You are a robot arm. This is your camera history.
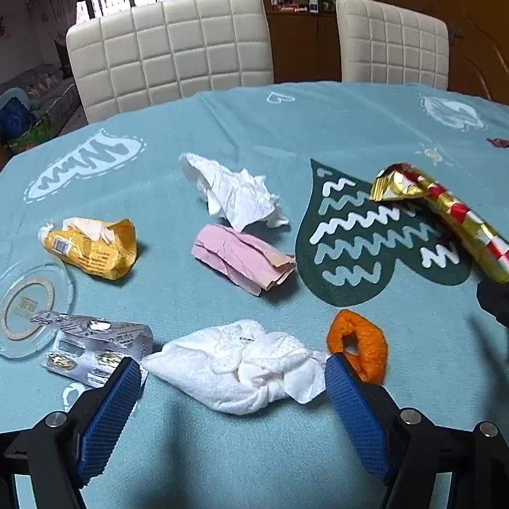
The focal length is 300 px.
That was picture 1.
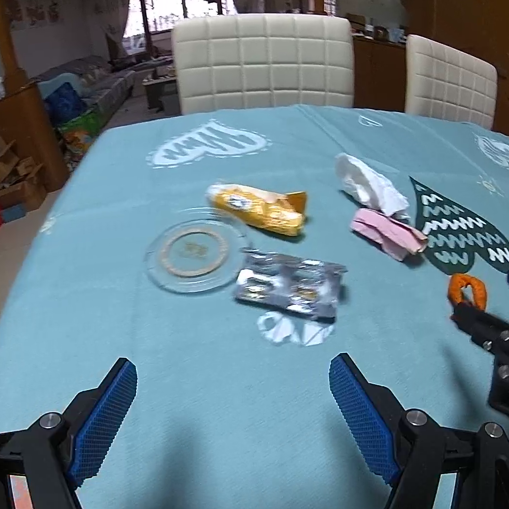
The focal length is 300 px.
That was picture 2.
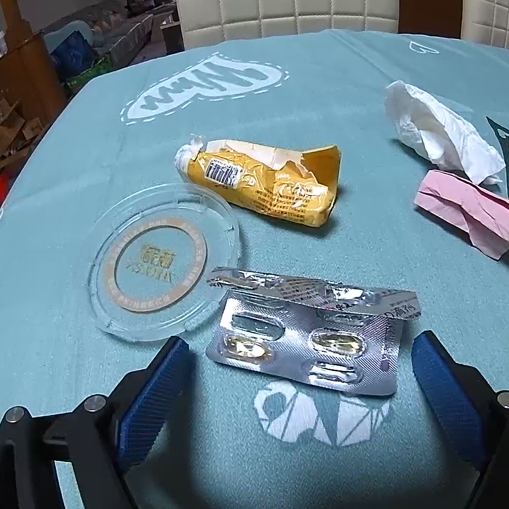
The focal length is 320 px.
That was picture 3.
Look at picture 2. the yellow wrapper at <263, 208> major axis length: 82 millimetres.
